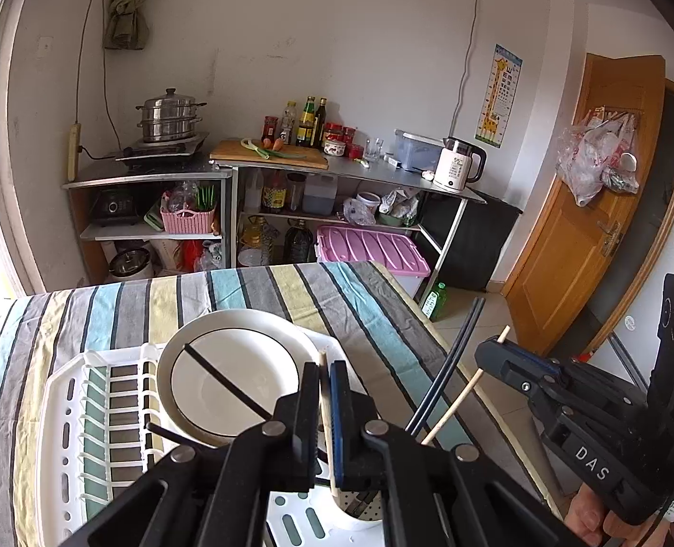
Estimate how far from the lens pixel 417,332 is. 44.1 cm
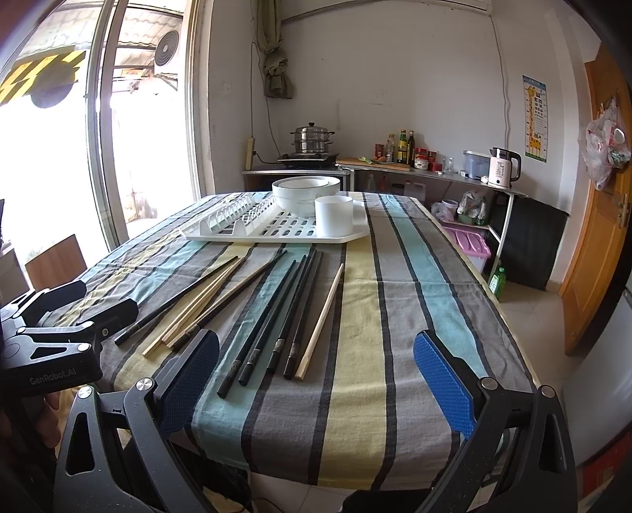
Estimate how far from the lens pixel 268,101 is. 160.0 cm
